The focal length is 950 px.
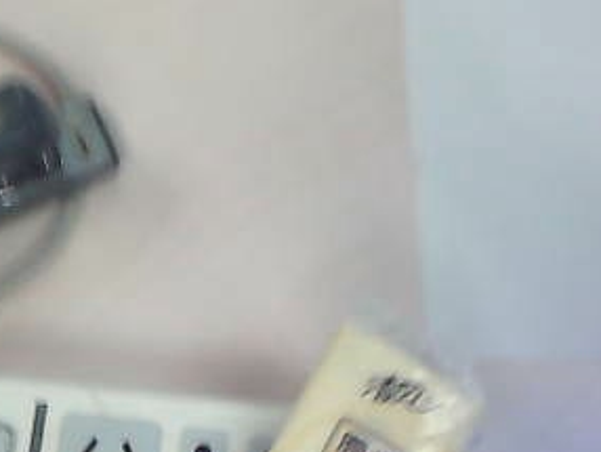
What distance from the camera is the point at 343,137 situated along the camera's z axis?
15.45 inches

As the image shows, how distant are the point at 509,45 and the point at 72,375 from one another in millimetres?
224

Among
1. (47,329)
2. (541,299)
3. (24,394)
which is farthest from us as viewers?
(541,299)

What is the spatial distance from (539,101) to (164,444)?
8.14 inches

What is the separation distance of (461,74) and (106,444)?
0.207 metres

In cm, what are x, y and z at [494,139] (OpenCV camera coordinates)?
(7.8, -3.5, 40.0)

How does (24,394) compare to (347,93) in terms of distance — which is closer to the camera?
(24,394)

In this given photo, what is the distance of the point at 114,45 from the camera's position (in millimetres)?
389

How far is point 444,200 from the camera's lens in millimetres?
392

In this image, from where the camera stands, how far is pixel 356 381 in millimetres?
307

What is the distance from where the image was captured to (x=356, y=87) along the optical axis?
1.305ft

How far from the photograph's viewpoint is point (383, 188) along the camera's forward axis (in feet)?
1.279

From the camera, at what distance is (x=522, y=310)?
386mm

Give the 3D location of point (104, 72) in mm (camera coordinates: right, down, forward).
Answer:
(-81, -64, 387)

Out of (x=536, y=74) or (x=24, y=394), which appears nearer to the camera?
(x=24, y=394)

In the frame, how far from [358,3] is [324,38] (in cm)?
2.2

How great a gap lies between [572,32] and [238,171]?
153 mm

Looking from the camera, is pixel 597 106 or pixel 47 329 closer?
pixel 47 329

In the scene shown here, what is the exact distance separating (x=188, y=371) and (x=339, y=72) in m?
0.137

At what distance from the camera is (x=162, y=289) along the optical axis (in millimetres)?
371

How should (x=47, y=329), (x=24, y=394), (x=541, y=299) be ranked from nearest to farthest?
(x=24, y=394)
(x=47, y=329)
(x=541, y=299)

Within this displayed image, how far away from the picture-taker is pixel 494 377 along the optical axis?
379 millimetres

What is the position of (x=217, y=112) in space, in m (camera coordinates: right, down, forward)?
(-0.034, -0.047, 0.389)
